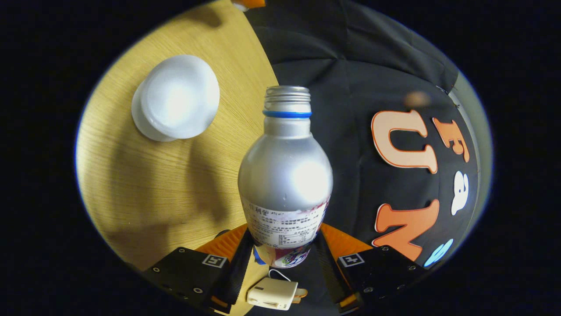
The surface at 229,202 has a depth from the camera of 21.1 centimeters.
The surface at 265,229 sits 8.0 centimeters from the camera.
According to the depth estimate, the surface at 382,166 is 37.2 centimeters from the camera.
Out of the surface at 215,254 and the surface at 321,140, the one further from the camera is the surface at 321,140.
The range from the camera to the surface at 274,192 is 6.7 centimeters.
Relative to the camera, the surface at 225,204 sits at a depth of 20.2 centimeters.
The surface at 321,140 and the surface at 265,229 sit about 43.4 centimeters from each other.
